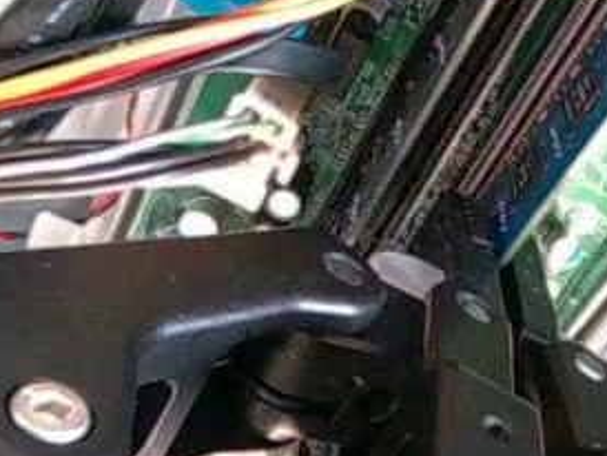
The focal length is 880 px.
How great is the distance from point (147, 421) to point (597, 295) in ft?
0.375

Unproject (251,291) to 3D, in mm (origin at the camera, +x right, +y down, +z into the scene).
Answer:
(-6, 8, 105)

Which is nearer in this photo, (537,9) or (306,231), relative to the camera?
(306,231)

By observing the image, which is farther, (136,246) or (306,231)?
(306,231)

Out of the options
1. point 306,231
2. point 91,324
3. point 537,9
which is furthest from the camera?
point 537,9

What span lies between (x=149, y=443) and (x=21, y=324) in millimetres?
22

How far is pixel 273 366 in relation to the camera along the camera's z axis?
112 mm

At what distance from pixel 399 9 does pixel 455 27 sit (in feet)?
0.057

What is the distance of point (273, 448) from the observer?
0.111 metres

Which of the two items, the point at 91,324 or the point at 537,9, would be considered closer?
the point at 91,324

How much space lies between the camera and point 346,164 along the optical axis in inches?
6.90

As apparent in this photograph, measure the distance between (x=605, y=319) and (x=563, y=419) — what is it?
3.02 inches

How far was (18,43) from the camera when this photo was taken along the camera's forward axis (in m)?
0.121

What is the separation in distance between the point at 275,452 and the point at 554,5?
94mm

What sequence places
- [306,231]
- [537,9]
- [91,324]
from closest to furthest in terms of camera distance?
1. [91,324]
2. [306,231]
3. [537,9]

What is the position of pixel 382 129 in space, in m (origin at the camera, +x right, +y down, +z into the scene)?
(0.015, -0.018, 0.164)

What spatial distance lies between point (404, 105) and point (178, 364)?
0.079 metres

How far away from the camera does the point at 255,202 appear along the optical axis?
0.162m

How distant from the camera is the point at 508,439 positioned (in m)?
0.092

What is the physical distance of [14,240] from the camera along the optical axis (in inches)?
8.31

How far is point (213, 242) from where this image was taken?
0.111 meters

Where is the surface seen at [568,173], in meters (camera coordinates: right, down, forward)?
(0.044, -0.009, 0.144)

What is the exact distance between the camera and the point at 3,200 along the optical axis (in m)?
0.132
